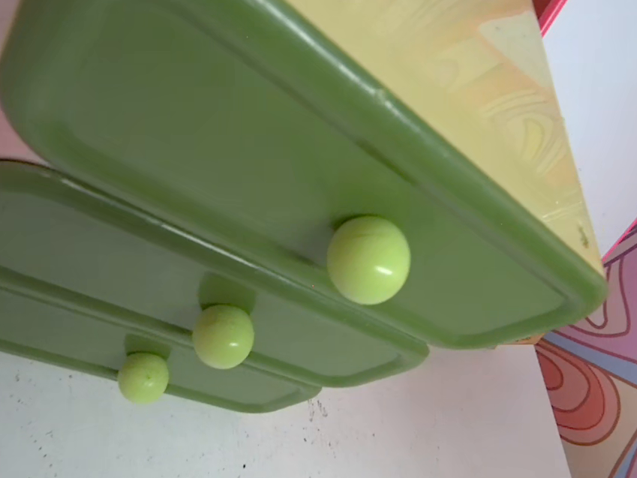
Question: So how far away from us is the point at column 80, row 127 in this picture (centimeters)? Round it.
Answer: 12 centimeters

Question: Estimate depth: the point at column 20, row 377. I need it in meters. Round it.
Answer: 0.24 meters

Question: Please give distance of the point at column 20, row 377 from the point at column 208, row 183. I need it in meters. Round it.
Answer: 0.17 meters

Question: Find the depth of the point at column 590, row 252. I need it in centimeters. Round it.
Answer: 18 centimeters

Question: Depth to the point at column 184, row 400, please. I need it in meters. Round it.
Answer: 0.30 meters

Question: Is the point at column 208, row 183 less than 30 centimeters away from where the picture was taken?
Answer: yes

